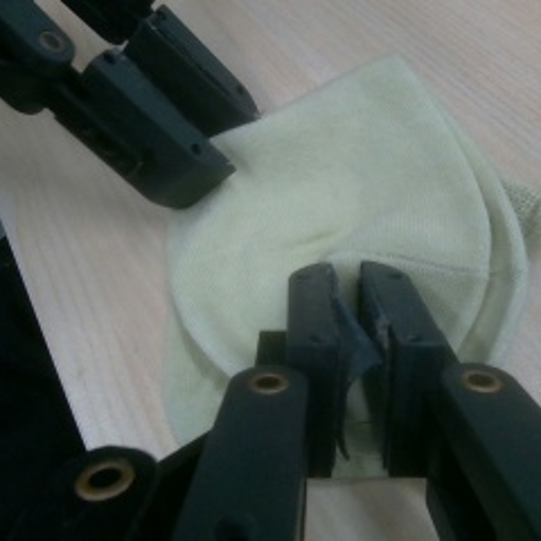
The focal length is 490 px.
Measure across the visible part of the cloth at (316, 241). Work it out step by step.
Actual size ≈ 9.5 cm
Edge pixels: (170, 279), (526, 188)
Apparent size = √((526 - 170)² + (279 - 188)²) = 367 px
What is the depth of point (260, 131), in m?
0.13
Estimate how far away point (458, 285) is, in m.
0.09
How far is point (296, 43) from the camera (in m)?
0.17
